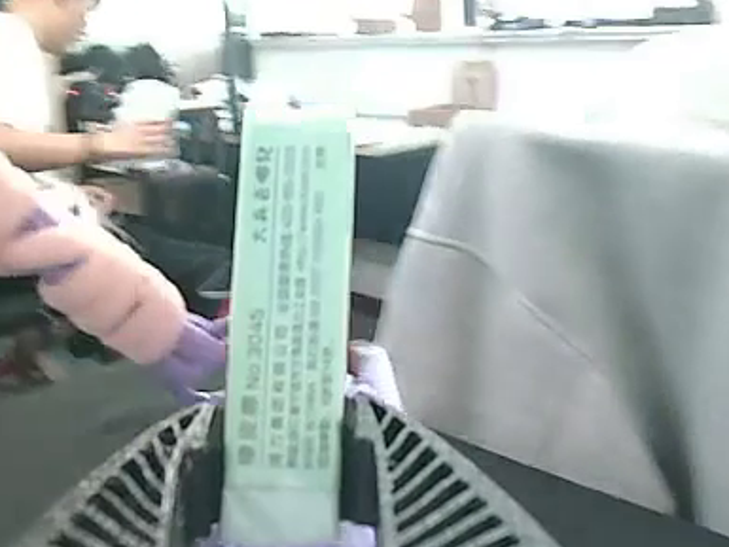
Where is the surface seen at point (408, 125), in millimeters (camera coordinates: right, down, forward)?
(144, -490, 2853)

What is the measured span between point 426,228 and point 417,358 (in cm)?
9.4

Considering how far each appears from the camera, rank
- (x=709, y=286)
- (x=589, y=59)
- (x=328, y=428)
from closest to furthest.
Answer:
(x=328, y=428), (x=709, y=286), (x=589, y=59)

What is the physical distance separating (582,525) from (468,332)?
0.151m

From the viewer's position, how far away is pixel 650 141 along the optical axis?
1.624 feet

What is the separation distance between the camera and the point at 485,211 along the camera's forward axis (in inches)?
21.68

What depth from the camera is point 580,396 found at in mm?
548

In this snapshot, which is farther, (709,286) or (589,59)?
(589,59)

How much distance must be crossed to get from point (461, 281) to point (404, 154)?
6.796 ft

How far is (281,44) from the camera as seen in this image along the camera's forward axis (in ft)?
10.946

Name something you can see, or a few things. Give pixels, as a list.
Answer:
- green box (290, 284)

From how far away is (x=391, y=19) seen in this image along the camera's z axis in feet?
9.809

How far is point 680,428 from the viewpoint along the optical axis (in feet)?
1.706

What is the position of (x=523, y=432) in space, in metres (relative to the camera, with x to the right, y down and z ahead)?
(0.103, 0.103, 0.561)

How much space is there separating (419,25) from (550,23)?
1.553 feet

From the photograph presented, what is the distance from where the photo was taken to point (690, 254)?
495 millimetres

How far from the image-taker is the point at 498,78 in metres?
2.773

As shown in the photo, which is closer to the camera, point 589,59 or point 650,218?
point 650,218
